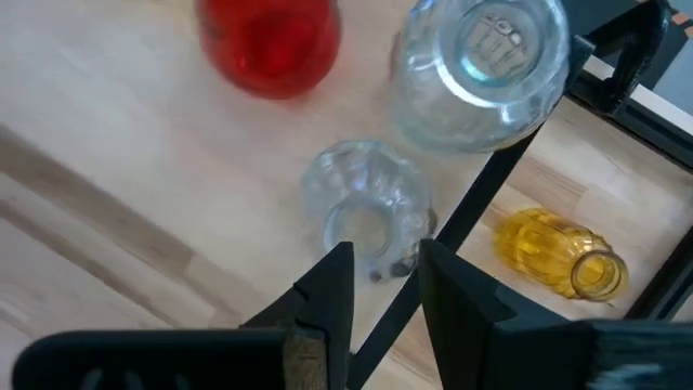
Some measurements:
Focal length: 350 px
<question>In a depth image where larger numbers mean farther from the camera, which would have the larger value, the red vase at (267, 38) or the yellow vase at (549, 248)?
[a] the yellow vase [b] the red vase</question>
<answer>[a] the yellow vase</answer>
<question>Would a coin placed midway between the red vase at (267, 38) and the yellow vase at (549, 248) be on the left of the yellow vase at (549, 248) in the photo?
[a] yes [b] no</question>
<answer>[a] yes</answer>
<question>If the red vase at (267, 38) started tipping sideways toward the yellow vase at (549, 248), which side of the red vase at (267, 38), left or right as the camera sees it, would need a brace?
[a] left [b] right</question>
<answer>[b] right</answer>
